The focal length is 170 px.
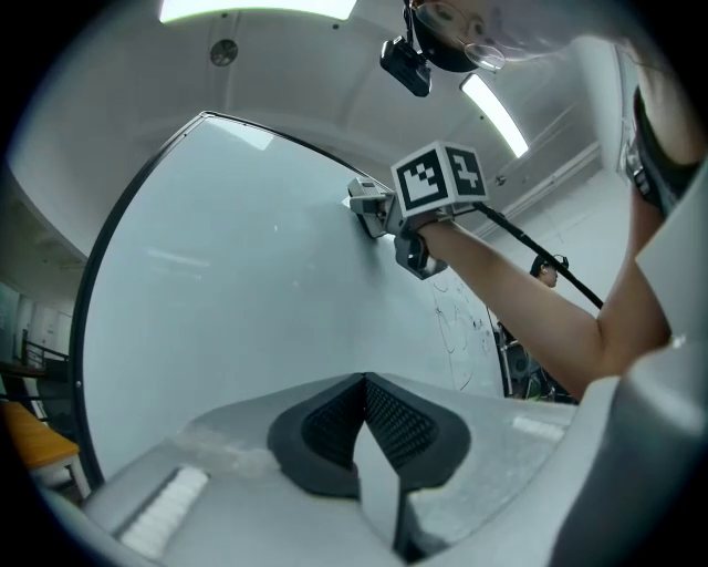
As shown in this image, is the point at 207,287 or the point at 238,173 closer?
the point at 207,287

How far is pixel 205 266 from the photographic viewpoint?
128 mm

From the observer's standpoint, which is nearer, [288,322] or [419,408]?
[419,408]

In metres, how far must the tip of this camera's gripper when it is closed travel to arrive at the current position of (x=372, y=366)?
0.115

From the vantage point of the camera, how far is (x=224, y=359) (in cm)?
11.7

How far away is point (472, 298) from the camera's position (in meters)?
0.598

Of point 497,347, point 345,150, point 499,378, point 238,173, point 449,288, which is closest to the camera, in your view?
point 238,173

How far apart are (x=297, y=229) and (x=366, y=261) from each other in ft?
0.397

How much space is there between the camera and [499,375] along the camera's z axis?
564mm

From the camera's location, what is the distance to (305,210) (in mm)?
230

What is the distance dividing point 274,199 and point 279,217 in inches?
1.23

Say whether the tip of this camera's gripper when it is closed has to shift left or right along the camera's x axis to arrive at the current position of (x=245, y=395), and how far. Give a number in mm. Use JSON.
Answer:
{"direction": "left", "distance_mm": 106}

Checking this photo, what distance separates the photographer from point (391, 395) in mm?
75

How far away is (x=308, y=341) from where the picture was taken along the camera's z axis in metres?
0.172

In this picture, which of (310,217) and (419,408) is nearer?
(419,408)

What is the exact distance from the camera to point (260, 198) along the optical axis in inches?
7.41

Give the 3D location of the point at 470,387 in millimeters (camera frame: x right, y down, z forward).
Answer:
(312, 274, 359)

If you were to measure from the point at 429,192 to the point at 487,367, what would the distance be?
657 millimetres

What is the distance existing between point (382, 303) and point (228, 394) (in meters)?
0.226

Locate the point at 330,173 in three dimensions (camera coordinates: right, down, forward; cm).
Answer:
(-5.2, -23.1, 30.1)

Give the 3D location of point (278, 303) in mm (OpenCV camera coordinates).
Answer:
(-81, 19, 165)

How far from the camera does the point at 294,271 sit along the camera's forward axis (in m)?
0.190

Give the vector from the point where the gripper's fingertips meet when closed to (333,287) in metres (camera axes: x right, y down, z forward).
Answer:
(-0.037, -0.052, 0.107)

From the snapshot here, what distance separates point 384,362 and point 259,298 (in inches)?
7.21

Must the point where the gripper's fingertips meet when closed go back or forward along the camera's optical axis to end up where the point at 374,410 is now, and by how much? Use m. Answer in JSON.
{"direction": "back", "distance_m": 0.023}

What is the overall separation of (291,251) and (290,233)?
2.8cm

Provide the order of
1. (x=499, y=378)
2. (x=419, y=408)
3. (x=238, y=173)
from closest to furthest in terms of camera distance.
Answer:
(x=419, y=408) → (x=238, y=173) → (x=499, y=378)
